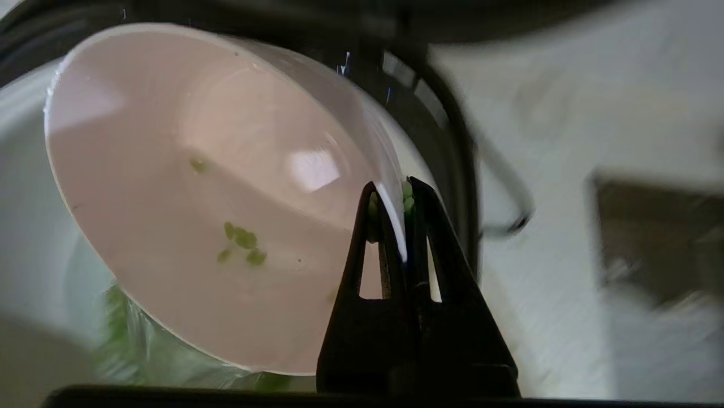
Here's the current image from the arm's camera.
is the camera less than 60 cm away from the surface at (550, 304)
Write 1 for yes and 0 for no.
1
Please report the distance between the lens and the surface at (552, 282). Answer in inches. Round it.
about 16 in
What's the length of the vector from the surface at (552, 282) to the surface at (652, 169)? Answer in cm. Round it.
about 22 cm
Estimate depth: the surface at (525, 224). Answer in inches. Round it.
about 16 in
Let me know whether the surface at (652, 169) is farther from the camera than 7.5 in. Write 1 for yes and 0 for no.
1
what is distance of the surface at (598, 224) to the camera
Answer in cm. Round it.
about 43 cm
